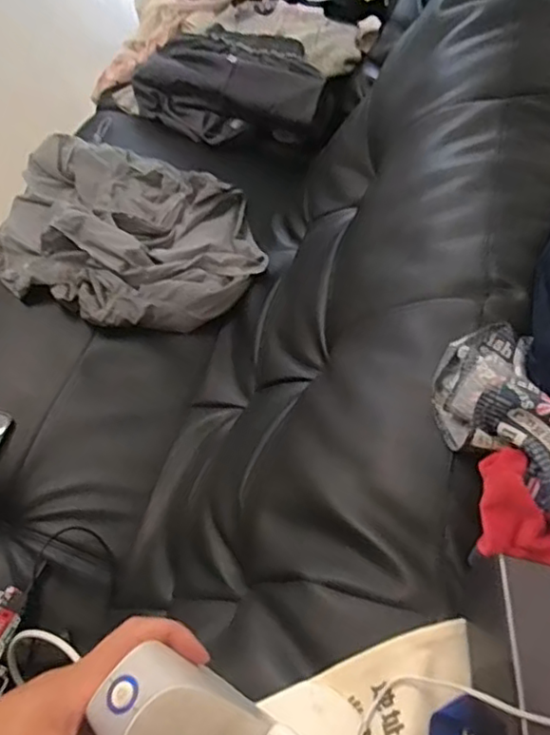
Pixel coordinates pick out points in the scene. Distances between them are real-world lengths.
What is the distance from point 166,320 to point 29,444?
326 mm

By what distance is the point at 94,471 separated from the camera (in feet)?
3.424

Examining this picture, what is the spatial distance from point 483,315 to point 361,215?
1.194 feet

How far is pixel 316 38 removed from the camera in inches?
59.01

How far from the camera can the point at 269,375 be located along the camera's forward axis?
3.337ft

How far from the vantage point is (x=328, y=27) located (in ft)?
4.977

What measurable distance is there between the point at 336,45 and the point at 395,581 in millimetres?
1325

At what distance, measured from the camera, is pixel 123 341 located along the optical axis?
1.147 meters

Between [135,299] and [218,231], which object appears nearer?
[135,299]

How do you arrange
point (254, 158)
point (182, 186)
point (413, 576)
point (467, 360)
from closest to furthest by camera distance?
1. point (413, 576)
2. point (467, 360)
3. point (182, 186)
4. point (254, 158)

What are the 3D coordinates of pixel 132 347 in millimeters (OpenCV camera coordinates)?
(-260, -35, 1144)

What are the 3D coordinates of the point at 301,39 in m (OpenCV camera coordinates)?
(0.059, -0.753, 1.509)

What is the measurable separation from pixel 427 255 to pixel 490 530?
0.357 meters

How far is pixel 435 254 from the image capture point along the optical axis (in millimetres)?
739

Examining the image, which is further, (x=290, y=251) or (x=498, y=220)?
(x=290, y=251)

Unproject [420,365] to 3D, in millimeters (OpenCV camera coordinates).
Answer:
(143, -1, 636)

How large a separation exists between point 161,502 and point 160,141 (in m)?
0.945

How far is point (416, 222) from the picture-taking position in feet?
2.642

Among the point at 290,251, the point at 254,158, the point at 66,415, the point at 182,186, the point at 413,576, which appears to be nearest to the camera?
the point at 413,576

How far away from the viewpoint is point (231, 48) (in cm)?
150.6

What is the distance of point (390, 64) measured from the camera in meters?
1.079

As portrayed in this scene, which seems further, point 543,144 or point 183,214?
point 183,214

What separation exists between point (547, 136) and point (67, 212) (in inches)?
33.50
